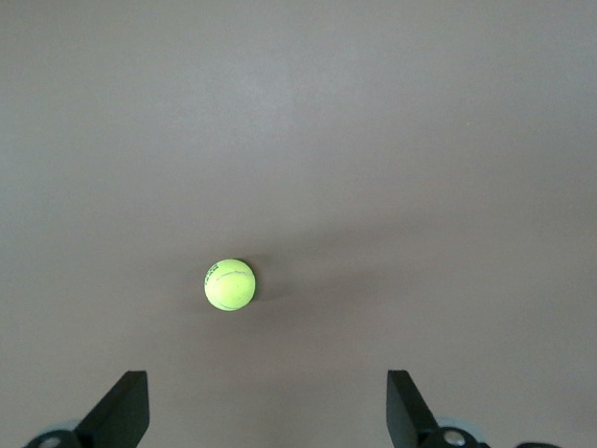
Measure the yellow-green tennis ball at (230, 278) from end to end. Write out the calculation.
Physical span: about 6.3 cm
Endpoints: (230, 260), (230, 310)
Span in the image = 310 - 260 = 50 px
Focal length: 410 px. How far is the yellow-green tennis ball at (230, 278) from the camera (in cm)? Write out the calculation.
Depth = focal length * physical span / span in the image = 410 * 6.3 / 50 = 51.7 cm
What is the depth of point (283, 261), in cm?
56.4
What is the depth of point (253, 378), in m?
0.60
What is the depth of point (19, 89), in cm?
51.2
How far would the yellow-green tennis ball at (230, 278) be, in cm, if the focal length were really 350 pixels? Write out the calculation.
Depth = focal length * physical span / span in the image = 350 * 6.3 / 50 = 44.1 cm
